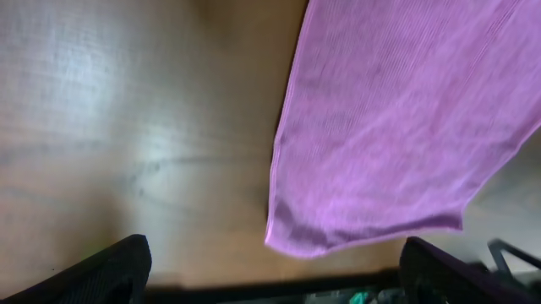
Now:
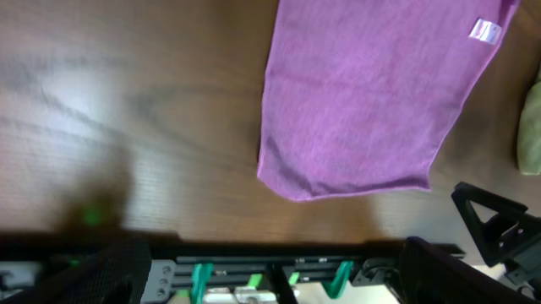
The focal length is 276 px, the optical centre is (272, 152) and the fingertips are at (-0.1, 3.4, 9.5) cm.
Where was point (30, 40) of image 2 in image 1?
out of view
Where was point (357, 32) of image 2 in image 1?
[398, 82]
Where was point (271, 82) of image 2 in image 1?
[283, 146]
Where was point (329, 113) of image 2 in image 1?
[352, 168]
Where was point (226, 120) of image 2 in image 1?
[228, 186]
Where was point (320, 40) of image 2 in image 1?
[348, 96]
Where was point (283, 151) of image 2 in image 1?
[295, 209]
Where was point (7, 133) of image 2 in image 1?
out of view
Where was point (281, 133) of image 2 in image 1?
[293, 193]
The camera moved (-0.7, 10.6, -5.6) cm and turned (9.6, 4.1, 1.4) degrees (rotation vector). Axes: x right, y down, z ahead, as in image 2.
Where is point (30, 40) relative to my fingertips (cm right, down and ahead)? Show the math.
In image 1: out of view, so can't triangulate
Depth ≈ 20.5 cm
Right of the camera ≈ -18.2 cm
Down from the camera ≈ -8.5 cm
Offset = (right, down, depth) − fingertips = (-18.2, -8.5, 20.5) − (-0.1, 3.4, 9.5) = (-18.1, -11.9, 11.0) cm
Between the fingers? no
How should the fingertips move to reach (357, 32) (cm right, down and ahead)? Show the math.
In image 1: (398, 82)
Lens distortion: small
Corrected for the turn = (398, 82) rotated by (-9.6, -4.1, -1.4) degrees = (371, 128)
Disparity in y = 128 − 32 = 96 px
Pixels from centre = 128 − 152 = -24 px
Depth = (focal length × move down − pixels from centre × move ahead) ÷ disparity = (276 × 10.6 − (-24) × (-5.6)) ÷ 96 = (2925.6 − 134.4) ÷ 96 = 2791.2 ÷ 96 = 29.1 cm
Right of the camera ≈ 9.2 cm
Down from the camera ≈ -12.9 cm
Offset = (right, down, depth) − fingertips = (9.2, -12.9, 29.1) − (-0.1, 3.4, 9.5) = (9.3, -16.3, 19.6) cm
Between the fingers? no
